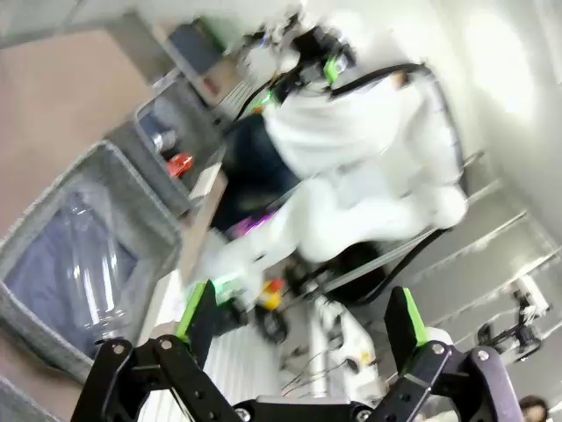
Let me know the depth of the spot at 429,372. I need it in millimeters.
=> About 83 mm
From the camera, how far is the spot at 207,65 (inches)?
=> About 63.1 in
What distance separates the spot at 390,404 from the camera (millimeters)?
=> About 72 mm
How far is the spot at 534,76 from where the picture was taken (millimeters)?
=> About 1581 mm
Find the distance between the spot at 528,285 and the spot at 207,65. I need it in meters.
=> About 1.730 m
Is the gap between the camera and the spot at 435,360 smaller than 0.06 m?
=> No
